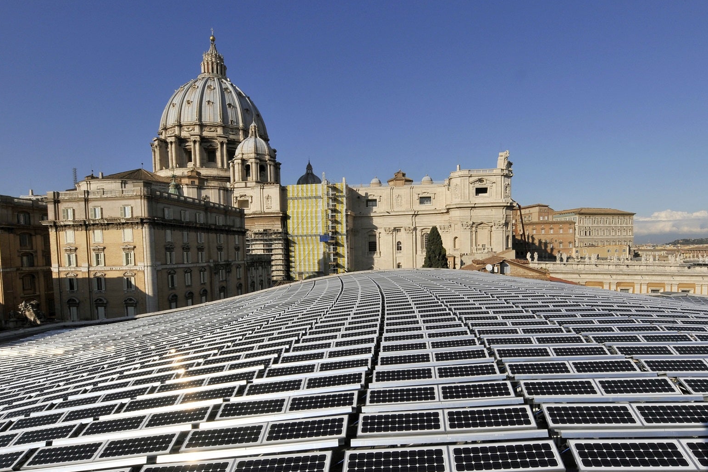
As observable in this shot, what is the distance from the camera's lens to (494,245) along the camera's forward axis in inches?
2512

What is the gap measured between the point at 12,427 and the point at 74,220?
3399 cm

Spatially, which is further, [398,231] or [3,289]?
[398,231]

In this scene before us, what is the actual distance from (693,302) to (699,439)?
1935cm

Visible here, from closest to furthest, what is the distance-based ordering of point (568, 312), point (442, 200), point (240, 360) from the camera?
point (240, 360) → point (568, 312) → point (442, 200)

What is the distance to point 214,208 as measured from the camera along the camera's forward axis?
4576cm

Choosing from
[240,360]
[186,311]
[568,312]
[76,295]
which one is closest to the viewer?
[240,360]

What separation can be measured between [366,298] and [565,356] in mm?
11327

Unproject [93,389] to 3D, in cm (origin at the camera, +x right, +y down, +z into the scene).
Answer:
(-638, 382, 990)

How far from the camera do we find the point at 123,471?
5447 mm

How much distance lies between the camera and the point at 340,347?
9.46 m

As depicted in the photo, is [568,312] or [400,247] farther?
[400,247]

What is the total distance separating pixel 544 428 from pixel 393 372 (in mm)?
3011

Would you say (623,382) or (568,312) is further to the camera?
(568,312)

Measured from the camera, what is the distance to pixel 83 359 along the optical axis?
587 inches

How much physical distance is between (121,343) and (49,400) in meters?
7.77

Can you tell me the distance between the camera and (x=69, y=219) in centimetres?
3691

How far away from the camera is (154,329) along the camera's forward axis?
2009 cm

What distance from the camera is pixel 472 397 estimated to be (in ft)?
20.0

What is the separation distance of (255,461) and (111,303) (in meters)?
36.7

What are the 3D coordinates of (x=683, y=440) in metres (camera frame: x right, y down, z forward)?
(4.34, 2.68, 4.53)

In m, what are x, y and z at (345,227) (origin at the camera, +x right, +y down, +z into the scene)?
(-1.14, -1.24, 67.31)

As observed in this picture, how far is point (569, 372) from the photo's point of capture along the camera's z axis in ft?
22.2
